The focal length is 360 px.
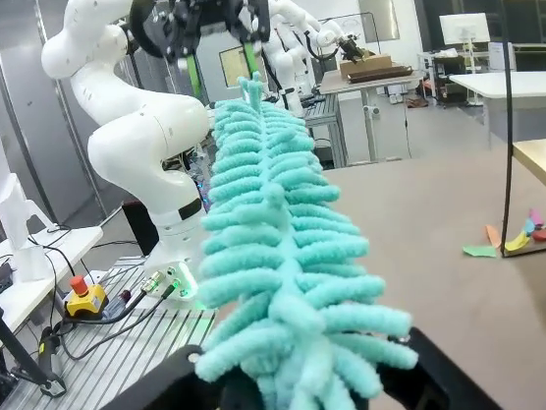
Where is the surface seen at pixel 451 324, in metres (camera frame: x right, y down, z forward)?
(0.199, 0.135, 0.347)

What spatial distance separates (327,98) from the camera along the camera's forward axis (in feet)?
8.216

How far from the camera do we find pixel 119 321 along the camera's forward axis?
0.706 m

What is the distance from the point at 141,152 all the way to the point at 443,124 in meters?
3.972

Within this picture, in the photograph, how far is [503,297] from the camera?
1.158ft

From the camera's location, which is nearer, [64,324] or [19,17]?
[64,324]

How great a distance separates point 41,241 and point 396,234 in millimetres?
975

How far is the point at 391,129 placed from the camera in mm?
3922

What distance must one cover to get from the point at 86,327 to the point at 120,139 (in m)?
0.442

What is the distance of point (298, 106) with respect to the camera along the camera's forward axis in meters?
2.102

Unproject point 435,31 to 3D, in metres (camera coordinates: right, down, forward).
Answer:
(3.280, -3.486, 6.048)

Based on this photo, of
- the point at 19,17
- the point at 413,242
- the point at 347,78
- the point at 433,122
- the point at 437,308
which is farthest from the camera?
the point at 433,122

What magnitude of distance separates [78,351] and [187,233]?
14.16 inches

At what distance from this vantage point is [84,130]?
3842 millimetres

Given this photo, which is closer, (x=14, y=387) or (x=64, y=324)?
(x=14, y=387)

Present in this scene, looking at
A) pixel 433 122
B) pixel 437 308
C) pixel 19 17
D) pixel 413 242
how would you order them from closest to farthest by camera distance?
pixel 437 308 → pixel 413 242 → pixel 19 17 → pixel 433 122

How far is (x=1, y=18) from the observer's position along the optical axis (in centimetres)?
242.4

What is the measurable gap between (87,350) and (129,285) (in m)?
0.224

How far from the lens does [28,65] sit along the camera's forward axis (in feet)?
9.691

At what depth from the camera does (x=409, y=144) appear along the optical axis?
337.8 centimetres

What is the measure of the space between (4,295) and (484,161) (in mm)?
1200

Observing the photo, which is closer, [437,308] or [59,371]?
[437,308]

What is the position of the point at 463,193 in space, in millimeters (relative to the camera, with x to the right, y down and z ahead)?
(351, -21, 592)
